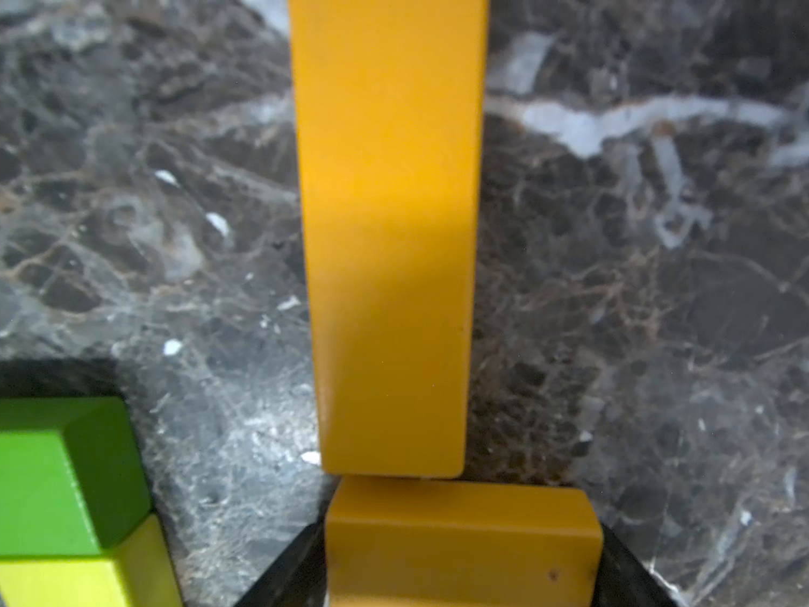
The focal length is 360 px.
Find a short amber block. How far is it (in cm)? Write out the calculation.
Position in the image: (460, 580)
Edge pixels: (326, 549), (598, 563)
Span in pixels = √((598 - 326)² + (563 - 549)²) = 272 px
Physical span ≈ 5.9 cm
Depth = focal length × physical span / span in pixels = 360 × 5.9 / 272 = 7.8 cm
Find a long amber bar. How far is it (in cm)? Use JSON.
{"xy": [387, 251], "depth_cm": 6.1}
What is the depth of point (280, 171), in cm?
7.2
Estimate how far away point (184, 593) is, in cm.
10.2
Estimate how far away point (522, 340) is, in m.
0.081
